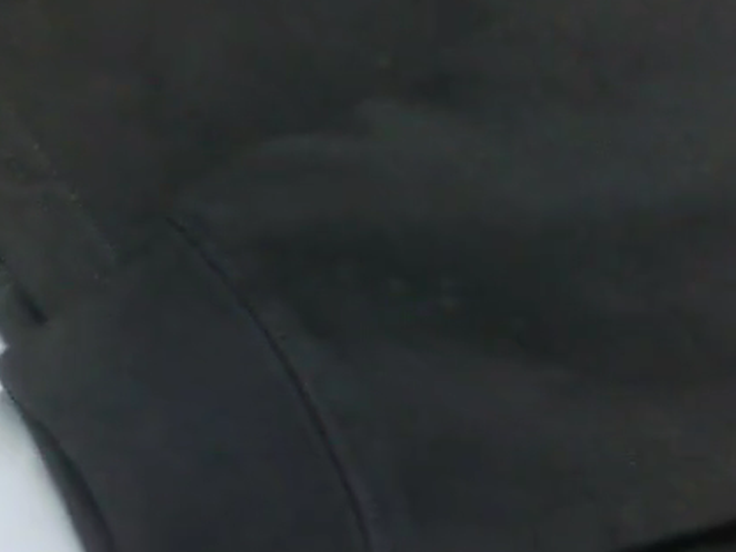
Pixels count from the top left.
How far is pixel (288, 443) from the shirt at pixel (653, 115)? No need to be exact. The distance of pixel (288, 443) from the shirt at pixel (653, 115) is about 11cm.
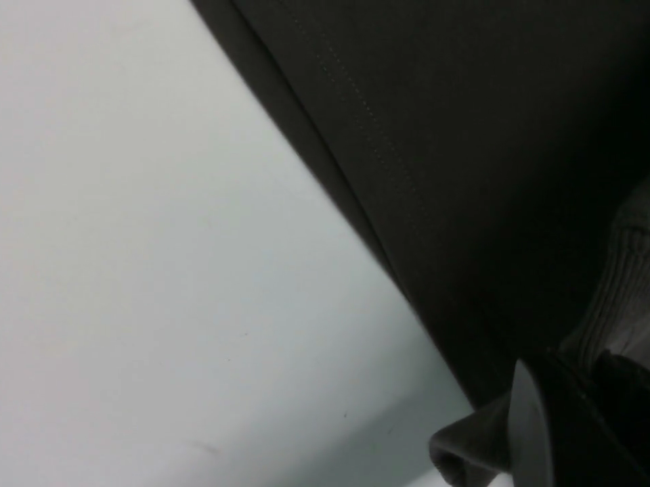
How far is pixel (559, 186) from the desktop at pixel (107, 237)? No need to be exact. The distance of pixel (559, 186) from the desktop at pixel (107, 237) is about 18cm.
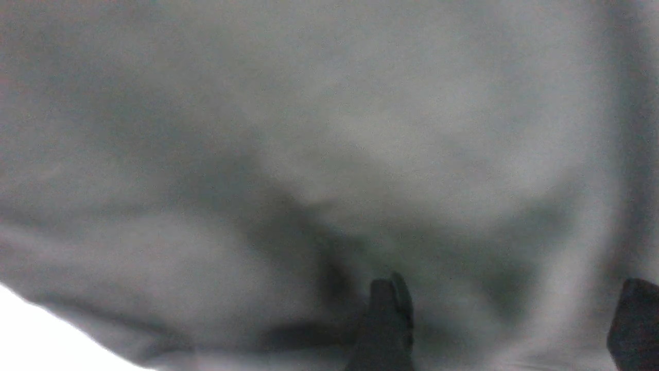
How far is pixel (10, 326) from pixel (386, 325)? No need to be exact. The distance of pixel (10, 326) from pixel (386, 325) is about 18cm.
